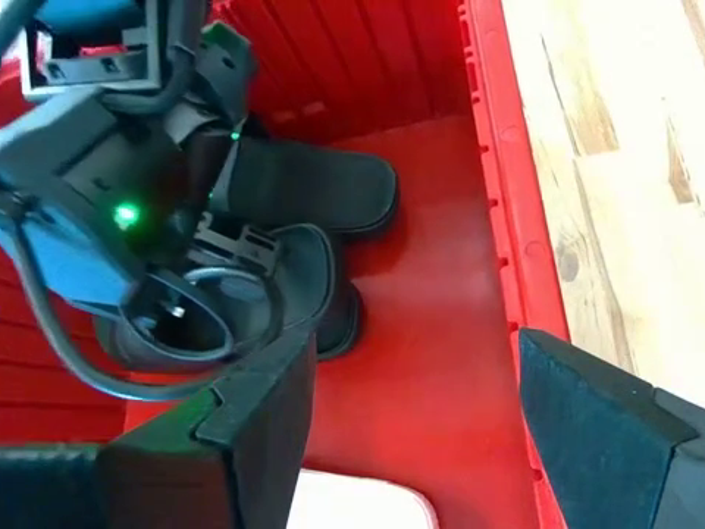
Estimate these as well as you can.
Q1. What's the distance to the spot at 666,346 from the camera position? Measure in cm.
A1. 35.5

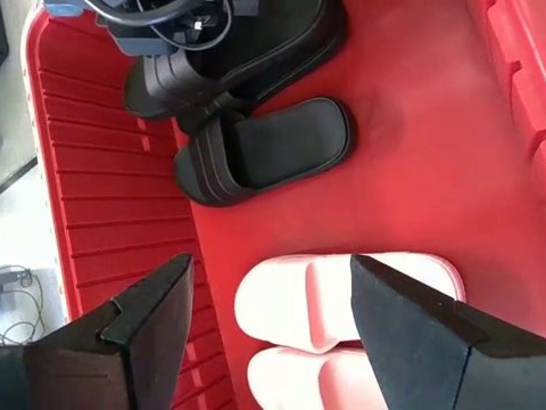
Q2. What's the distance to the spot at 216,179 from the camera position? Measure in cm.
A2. 44.0

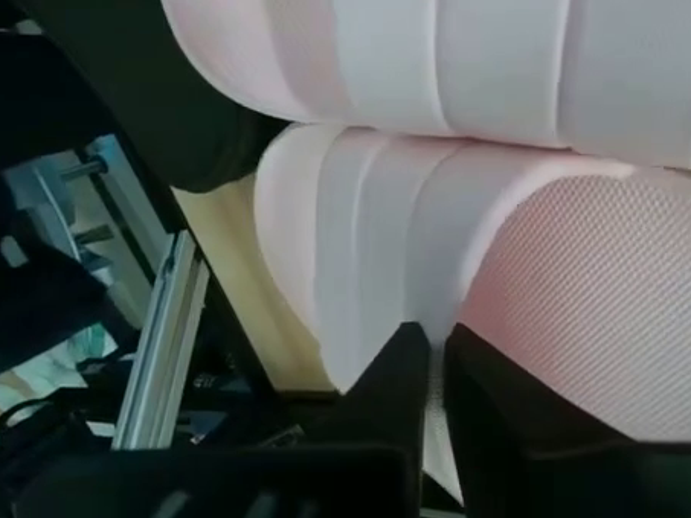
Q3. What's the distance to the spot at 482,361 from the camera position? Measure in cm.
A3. 8.2

